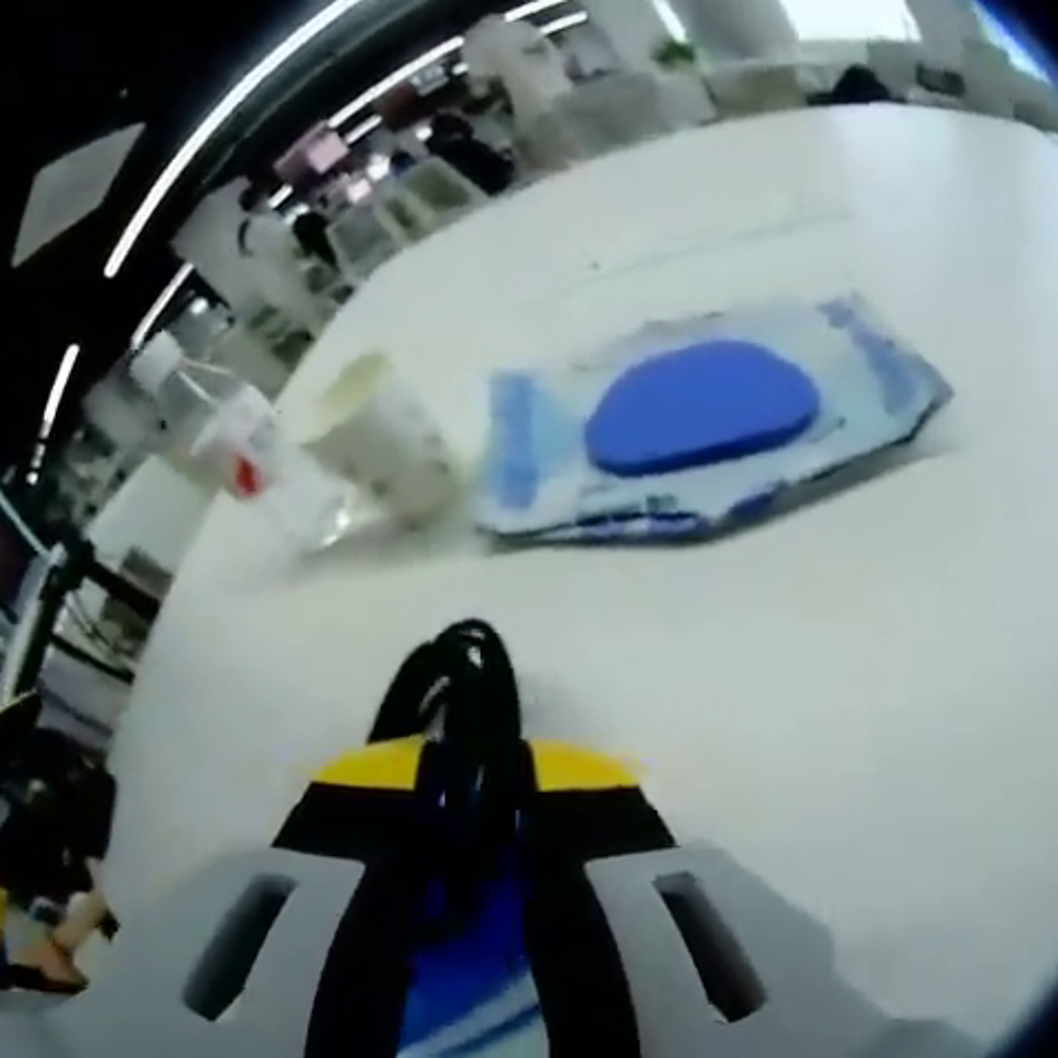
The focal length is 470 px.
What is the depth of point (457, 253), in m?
0.621
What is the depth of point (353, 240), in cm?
228.9
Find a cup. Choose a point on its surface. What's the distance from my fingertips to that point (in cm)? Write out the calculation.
Where the fingertips would meet: at (505, 726), depth ≈ 12.8 cm
Cup: at (372, 432), depth ≈ 21.3 cm
Forward = object depth - fingertip depth = 21.3 - 12.8 = 8.5 cm
Right of the fingertips ≈ -5.5 cm
Down from the fingertips ≈ -10.3 cm
Total distance = √(forward² + right² + down²) = √(8.5² + (-5.5)² + (-10.3)²) = 14.4 cm
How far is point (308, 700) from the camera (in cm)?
23.3
